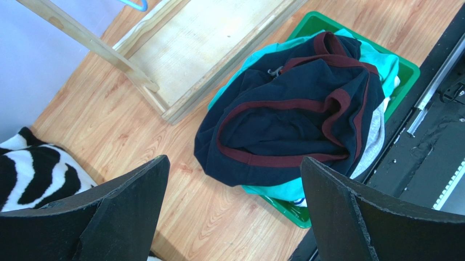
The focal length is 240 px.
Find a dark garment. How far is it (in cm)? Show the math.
Position in the image: (291, 116)
Edges: (202, 122), (384, 96)
Apparent size = √((384 - 202)² + (122 - 96)²) = 184 px
Physical size ≈ 29.7 cm
Depth = focal length · physical size / apparent size = 240 · 29.7 / 184 = 38.7 cm
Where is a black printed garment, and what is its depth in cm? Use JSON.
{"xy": [44, 177], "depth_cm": 45.9}
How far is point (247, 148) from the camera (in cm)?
36.4
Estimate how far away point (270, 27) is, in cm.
55.3
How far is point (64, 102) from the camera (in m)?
0.618
